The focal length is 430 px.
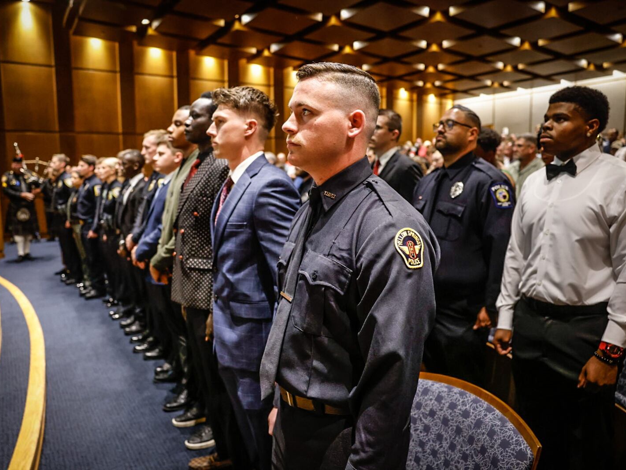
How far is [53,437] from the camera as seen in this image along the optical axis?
242 cm

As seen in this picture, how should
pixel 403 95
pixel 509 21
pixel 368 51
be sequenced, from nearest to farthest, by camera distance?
pixel 509 21 → pixel 368 51 → pixel 403 95

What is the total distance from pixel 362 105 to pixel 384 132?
85.5 inches

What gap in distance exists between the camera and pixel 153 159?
11.5 feet

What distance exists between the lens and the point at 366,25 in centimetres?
832

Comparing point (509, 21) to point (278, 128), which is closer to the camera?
point (509, 21)

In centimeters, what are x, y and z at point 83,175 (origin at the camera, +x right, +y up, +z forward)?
(-308, 80, 573)

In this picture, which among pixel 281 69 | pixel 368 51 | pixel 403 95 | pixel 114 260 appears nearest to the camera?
pixel 114 260

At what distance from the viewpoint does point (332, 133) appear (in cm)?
103

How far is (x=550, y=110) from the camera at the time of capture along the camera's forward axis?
5.57 feet

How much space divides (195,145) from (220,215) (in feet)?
4.12

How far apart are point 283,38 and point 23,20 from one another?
5.23 m

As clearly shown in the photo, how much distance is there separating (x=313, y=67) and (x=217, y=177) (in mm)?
1225

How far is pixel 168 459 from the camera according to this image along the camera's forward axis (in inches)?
86.8

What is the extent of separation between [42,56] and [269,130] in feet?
30.9

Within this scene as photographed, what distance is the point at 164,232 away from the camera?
251cm

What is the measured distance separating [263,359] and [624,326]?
120cm

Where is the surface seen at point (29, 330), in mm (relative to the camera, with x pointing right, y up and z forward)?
(-2683, -907, 4050)

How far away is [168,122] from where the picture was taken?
34.4 feet

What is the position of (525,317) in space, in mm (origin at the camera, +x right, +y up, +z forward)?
(844, -328, 1727)

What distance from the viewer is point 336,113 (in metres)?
1.03

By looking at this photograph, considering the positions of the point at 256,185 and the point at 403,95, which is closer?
the point at 256,185

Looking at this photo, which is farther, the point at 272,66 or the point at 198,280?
the point at 272,66
